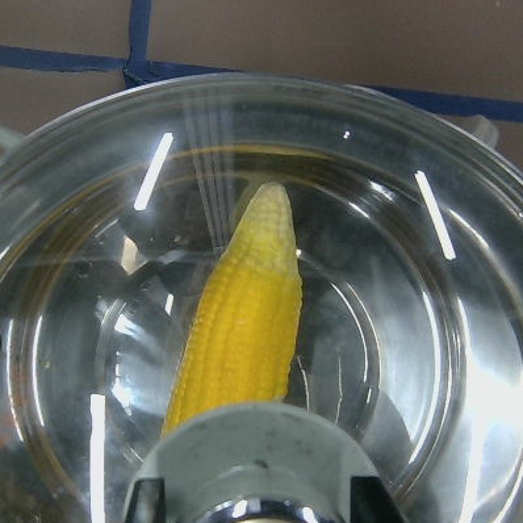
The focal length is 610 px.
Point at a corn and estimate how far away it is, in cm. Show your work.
Position in the image: (242, 335)
Edges: (200, 302), (296, 330)
Span in pixels = √((296 - 200)² + (330 - 302)²) = 100 px
Real span ≈ 4.0 cm
Distance = focal length · real span / span in pixels = 610 · 4.0 / 100 = 24.4 cm
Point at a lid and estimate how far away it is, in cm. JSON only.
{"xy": [459, 342], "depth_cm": 25.5}
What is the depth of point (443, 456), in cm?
26.6
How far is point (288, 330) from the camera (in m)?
0.24
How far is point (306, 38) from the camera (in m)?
0.30
